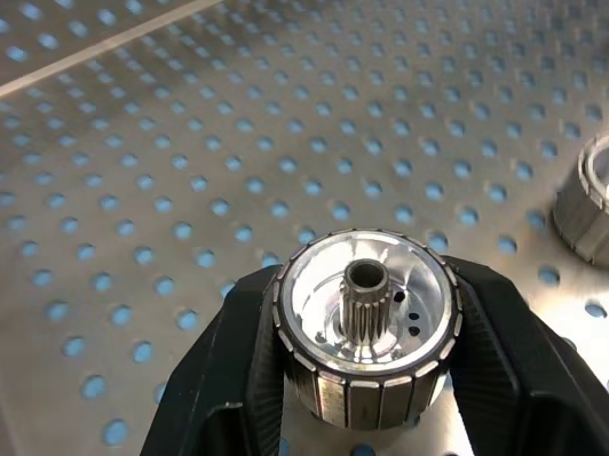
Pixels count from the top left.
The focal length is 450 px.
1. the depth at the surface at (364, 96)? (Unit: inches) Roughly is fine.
roughly 9 inches
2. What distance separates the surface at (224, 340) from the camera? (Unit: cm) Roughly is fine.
roughly 8 centimeters
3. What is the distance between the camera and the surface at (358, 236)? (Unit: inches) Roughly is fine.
roughly 4 inches
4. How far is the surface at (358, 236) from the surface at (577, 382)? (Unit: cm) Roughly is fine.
roughly 5 centimeters
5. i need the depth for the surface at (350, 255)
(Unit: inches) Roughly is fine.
roughly 4 inches
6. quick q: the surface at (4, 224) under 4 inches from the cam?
no
